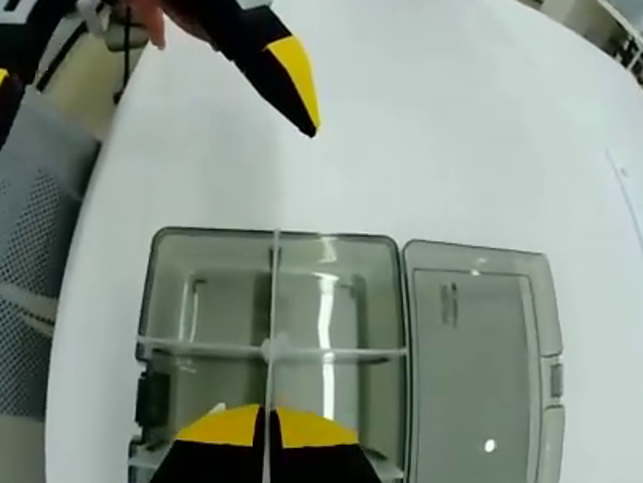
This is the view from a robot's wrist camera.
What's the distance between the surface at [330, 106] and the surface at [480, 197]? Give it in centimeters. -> 14.2
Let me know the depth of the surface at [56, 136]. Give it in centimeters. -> 18.5
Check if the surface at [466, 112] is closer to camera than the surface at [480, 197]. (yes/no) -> No.
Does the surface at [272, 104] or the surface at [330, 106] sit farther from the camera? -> surface at [330, 106]
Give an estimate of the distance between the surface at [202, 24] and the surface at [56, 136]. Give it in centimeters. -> 14.6
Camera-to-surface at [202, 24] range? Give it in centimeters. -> 14.2
